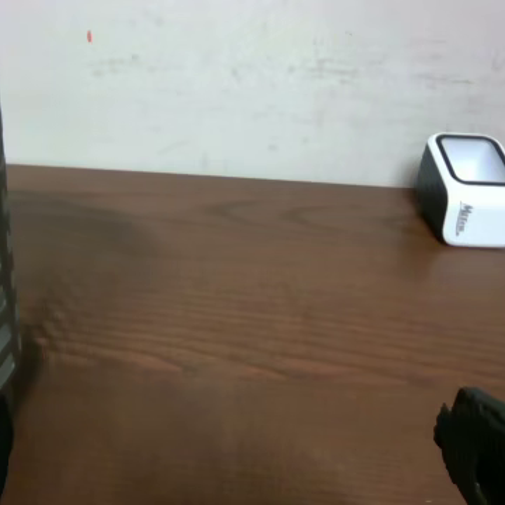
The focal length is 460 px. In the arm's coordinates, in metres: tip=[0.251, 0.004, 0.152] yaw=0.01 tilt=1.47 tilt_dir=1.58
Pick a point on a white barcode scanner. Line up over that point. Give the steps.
White barcode scanner: at (469, 184)
Spot straight below the gripper: below the picture
Gap right in the picture ≈ 0.249 m
Gap up in the picture ≈ 0.361 m
Picture right, in the arm's axes = (cos(yaw), sin(yaw)) = (cos(0.01), sin(0.01)) = (1.000, 0.010)
Picture up, in the arm's axes = (-sin(yaw), cos(yaw)) = (-0.010, 1.000)
Move = gap right × picture right + gap up × picture up = 0.249 × (1.000, 0.010) + 0.361 × (-0.010, 1.000) = (0.245, 0.363) m
New position = tip + move = (0.251, 0.004) + (0.245, 0.363) = (0.496, 0.367) m
Distance to move = √(0.245² + 0.363²) = 0.438 m
Lined up before moving (within 0.02 m)? 0.438 ≥ 0.02, so no
